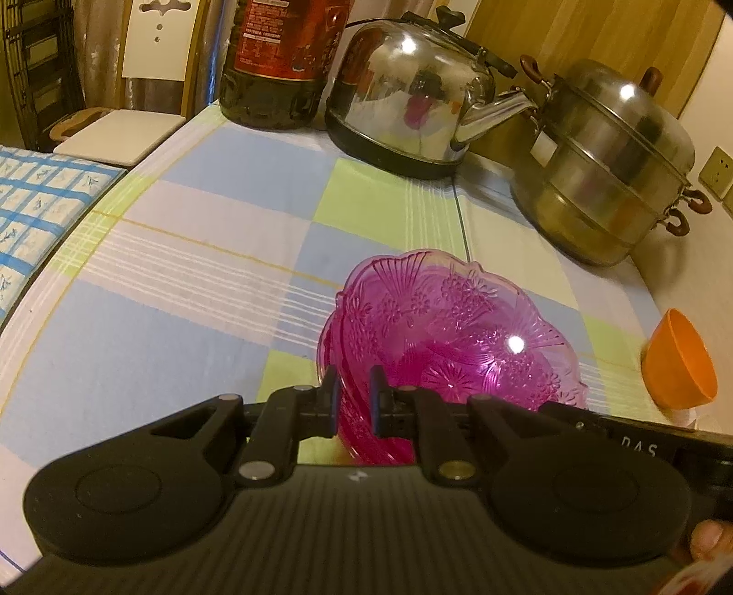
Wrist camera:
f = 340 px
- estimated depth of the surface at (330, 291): 28.3 centimetres
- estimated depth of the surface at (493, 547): 3.8 centimetres
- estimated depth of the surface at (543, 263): 41.5 centimetres
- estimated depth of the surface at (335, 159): 42.8 centimetres
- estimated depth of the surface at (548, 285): 38.6 centimetres
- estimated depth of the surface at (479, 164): 56.2 centimetres
